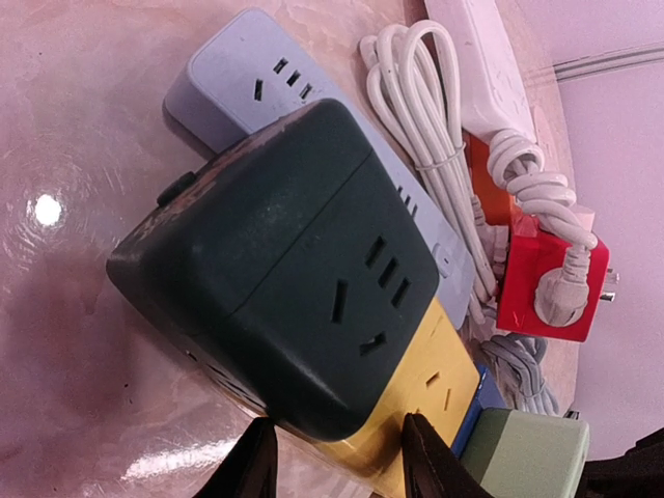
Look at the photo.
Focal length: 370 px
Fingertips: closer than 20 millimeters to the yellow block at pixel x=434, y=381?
no
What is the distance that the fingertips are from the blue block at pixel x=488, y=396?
Something like 0.072 meters.
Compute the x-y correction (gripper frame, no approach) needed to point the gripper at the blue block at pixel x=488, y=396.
It's 0.062 meters to the right and 0.024 meters down.
